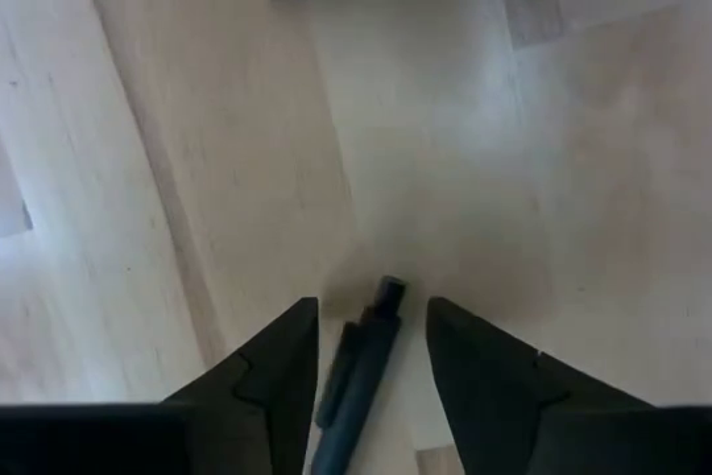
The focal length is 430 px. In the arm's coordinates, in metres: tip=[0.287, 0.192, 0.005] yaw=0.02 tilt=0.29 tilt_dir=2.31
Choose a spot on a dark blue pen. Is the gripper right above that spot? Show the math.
Dark blue pen: pixel (359, 363)
Where the gripper would land: (375, 317)
Offset right in the picture ≈ -0.003 m
Offset up in the picture ≈ -0.008 m
Picture right, in the arm's axes = (cos(yaw), sin(yaw)) = (cos(0.02), sin(0.02)) = (1.000, 0.020)
Picture up, in the arm's axes = (-sin(yaw), cos(yaw)) = (-0.020, 1.000)
Move = offset right × picture right + offset up × picture up = -0.003 × (1.000, 0.020) + (-0.008) × (-0.020, 1.000) = (-0.003, -0.008) m
Target = tip + move = (0.287, 0.192) + (-0.003, -0.008) = (0.284, 0.184) m
Distance to move = √((-0.003)² + (-0.008)²) = 0.009 m
Lined up (within 0.02 m)? 0.009 < 0.02, so yes
